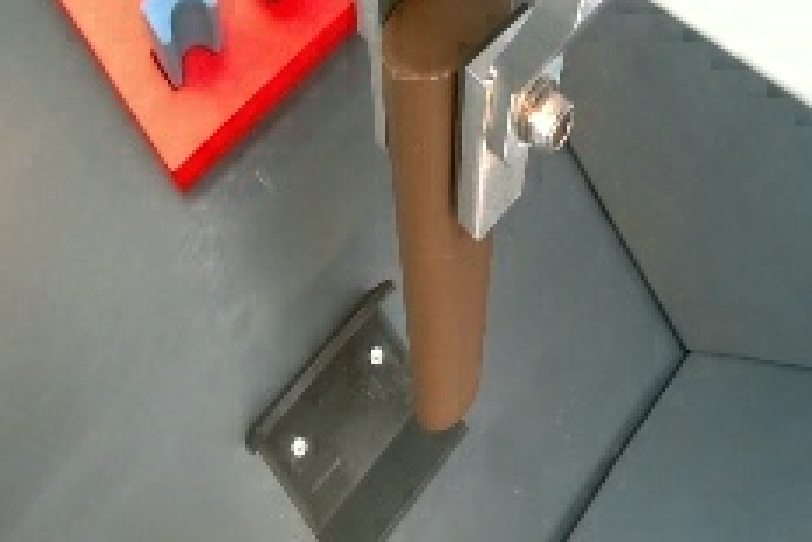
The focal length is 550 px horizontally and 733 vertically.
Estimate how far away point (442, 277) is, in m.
0.170
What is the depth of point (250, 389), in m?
0.400
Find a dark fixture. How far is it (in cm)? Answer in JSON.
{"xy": [348, 435], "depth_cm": 41.0}
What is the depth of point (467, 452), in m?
0.444
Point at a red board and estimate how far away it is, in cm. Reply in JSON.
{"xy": [124, 36], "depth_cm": 35.1}
